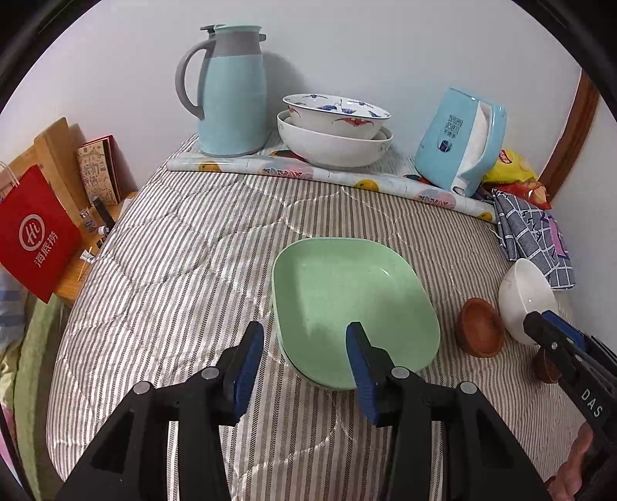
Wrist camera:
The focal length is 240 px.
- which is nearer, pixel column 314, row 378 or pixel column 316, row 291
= pixel column 314, row 378
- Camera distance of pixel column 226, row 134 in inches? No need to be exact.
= 13
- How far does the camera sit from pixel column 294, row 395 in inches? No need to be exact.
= 7
